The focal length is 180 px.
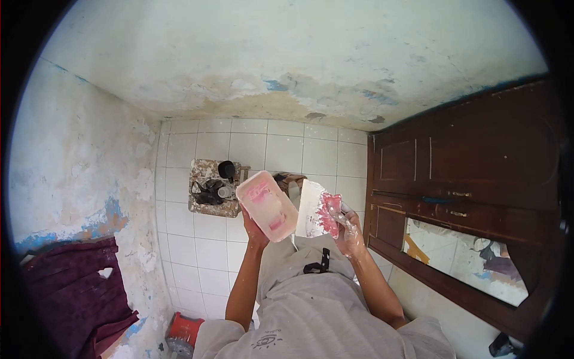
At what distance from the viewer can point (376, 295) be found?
356 mm

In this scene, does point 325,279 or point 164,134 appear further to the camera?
point 164,134

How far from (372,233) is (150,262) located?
200.1 cm

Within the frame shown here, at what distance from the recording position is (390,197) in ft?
3.97

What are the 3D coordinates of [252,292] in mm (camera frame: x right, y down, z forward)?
(-108, 296, 443)

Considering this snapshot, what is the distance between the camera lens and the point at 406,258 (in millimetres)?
994

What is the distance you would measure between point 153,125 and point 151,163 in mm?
336

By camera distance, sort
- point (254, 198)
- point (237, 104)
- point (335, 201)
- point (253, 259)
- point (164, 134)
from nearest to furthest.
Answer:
point (335, 201)
point (253, 259)
point (254, 198)
point (237, 104)
point (164, 134)

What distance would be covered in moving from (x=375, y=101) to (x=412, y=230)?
148.0 centimetres

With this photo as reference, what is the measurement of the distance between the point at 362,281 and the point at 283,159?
1190mm

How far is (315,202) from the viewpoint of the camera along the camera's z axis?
40.5 cm

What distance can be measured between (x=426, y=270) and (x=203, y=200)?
130.3cm

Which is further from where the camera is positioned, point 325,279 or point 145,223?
point 145,223

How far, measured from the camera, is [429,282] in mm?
741

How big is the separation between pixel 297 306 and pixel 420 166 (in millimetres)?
1028

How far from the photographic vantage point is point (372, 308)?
357 millimetres

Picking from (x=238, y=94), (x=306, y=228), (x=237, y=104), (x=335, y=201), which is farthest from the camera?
(x=237, y=104)

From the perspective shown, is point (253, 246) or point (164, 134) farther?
point (164, 134)

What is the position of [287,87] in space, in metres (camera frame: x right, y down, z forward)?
(-0.022, -0.515, 0.861)

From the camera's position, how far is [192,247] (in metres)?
1.41

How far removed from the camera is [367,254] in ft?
1.29

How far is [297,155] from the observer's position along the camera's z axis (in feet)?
4.90

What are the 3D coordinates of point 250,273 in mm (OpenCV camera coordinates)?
(-113, 244, 467)
